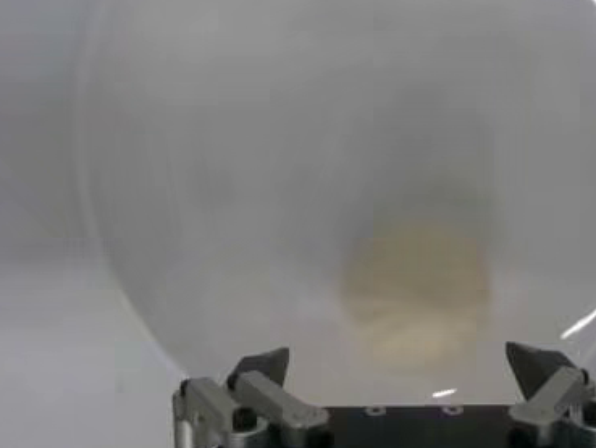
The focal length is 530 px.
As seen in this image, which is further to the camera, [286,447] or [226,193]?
[226,193]

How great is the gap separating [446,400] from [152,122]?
0.700ft

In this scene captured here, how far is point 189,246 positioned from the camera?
10.83 inches

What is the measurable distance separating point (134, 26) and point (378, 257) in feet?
0.54

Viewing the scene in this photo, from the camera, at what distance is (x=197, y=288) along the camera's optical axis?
277 millimetres

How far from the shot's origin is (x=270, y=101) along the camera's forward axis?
27.8cm

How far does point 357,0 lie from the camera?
277 mm

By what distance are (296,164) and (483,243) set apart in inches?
4.54

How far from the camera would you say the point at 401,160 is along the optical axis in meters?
0.29

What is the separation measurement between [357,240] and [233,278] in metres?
0.07

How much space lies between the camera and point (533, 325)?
29.3cm

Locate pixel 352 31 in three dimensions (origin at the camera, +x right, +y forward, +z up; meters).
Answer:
(0.029, 0.279, 0.101)

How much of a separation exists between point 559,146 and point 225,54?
0.627ft

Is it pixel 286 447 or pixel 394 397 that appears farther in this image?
pixel 394 397

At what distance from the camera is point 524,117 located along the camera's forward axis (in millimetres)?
291

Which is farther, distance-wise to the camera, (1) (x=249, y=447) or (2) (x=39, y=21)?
(2) (x=39, y=21)

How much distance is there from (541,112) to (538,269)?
0.298 feet

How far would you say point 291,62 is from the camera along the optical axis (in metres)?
0.28

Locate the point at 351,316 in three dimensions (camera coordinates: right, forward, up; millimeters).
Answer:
(30, 290, -50)

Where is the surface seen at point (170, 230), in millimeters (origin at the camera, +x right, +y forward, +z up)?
(-61, 271, -3)

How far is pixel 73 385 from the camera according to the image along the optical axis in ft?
0.93
